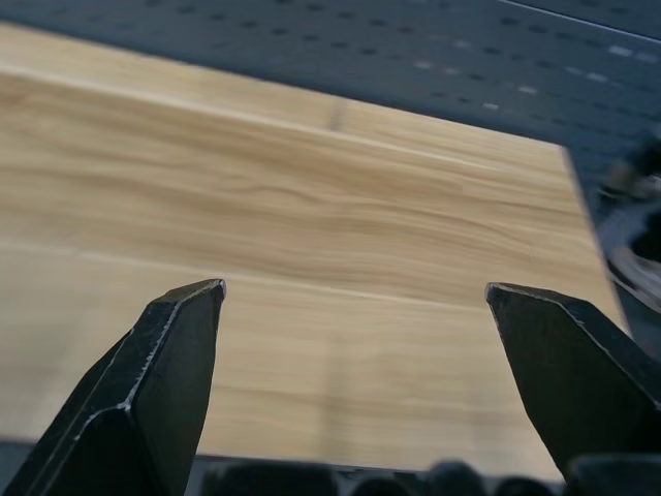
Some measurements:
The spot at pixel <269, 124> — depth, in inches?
The spot at pixel <269, 124> sits 11.7 inches from the camera.
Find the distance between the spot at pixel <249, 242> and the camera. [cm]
The spot at pixel <249, 242> has a depth from the camera of 23.7 centimeters.
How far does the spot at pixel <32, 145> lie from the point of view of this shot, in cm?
Along the camera's viewing axis, the spot at pixel <32, 145> is 24.7 centimeters out.
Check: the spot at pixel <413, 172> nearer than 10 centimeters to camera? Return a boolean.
false
